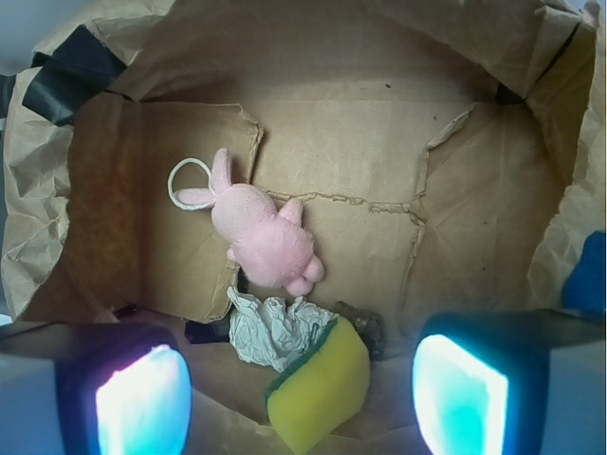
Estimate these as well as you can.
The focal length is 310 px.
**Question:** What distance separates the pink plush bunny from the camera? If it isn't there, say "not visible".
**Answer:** 17.1 cm

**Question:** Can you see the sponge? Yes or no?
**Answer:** yes

